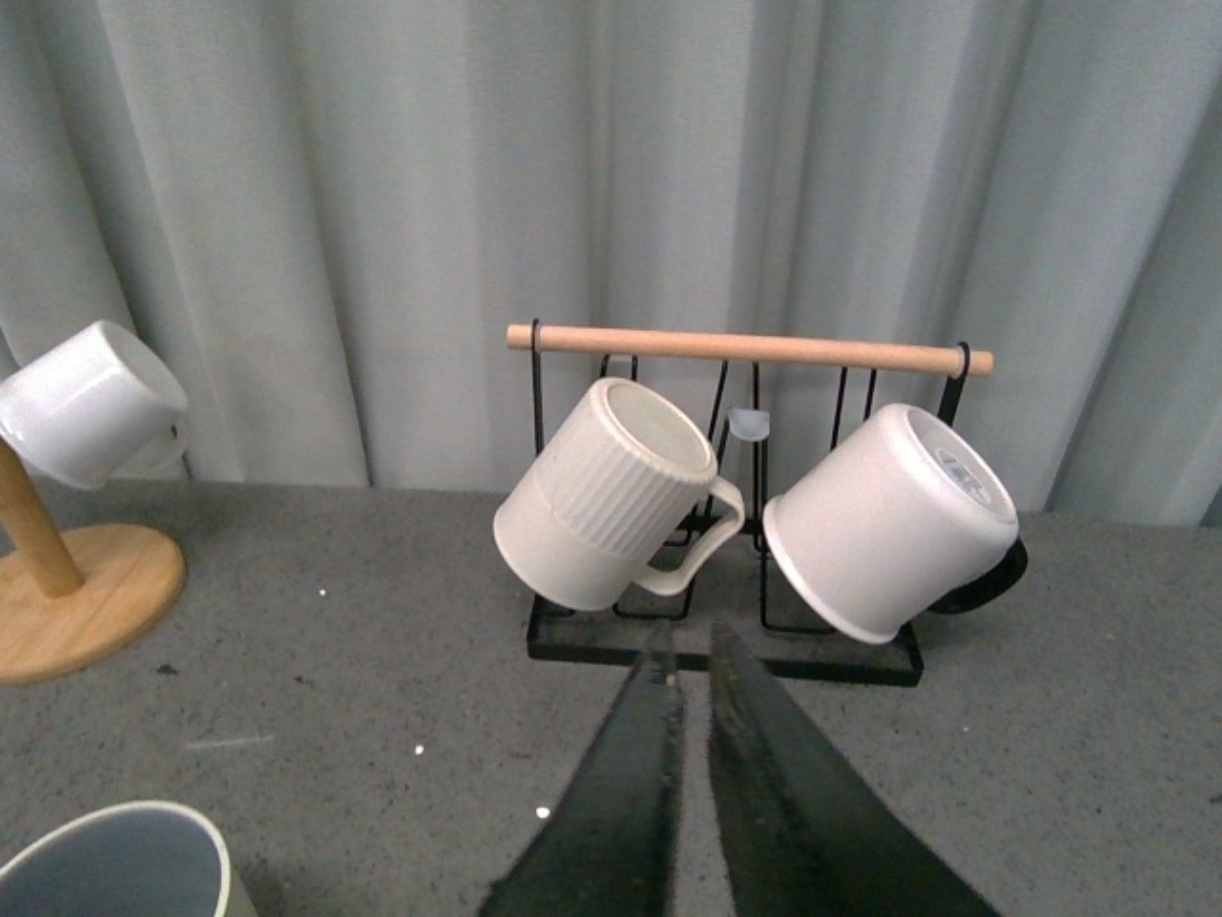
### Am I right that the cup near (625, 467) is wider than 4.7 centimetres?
Yes.

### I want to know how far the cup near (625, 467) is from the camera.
Around 13.6 inches.

